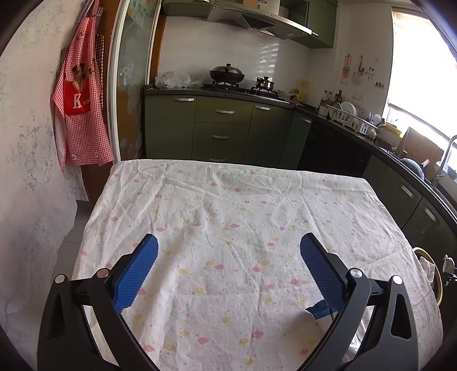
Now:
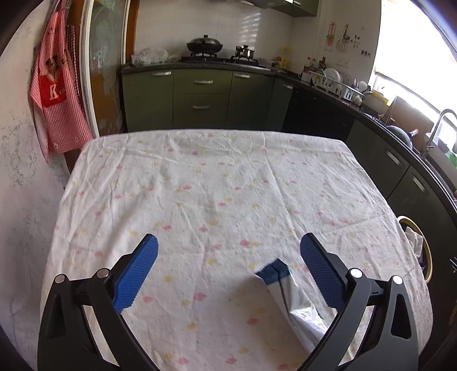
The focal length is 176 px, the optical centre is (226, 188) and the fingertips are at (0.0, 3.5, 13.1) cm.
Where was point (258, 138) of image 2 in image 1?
[296, 178]
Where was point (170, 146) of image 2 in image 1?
[212, 180]
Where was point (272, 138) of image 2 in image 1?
[307, 178]
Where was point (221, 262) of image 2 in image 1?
[275, 300]
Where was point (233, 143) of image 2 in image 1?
[273, 182]
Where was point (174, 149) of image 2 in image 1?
[217, 183]
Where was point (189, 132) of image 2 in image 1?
[231, 168]
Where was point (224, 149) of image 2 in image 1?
[266, 188]
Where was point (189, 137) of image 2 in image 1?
[232, 173]
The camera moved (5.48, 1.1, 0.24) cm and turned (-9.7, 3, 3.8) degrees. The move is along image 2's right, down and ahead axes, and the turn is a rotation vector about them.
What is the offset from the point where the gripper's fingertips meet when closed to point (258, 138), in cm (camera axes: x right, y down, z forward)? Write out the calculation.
In image 1: (296, 178)
Lens distortion: too large to triangulate
Estimated depth ~ 32.5 cm
Right of the camera ~ 6.2 cm
Down from the camera ~ -9.6 cm
From the fingertips = (right, down, depth) - fingertips = (6.2, -9.6, 32.5) - (0.0, 3.5, 13.1) = (6.2, -13.1, 19.4) cm
Between the fingers? no
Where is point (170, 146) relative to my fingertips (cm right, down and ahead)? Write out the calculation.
In image 1: (212, 180)
Lens distortion: too large to triangulate
Estimated depth ~ 28.1 cm
Right of the camera ~ -9.6 cm
Down from the camera ~ -7.1 cm
From the fingertips = (right, down, depth) - fingertips = (-9.6, -7.1, 28.1) - (0.0, 3.5, 13.1) = (-9.6, -10.6, 15.0) cm
Between the fingers? no
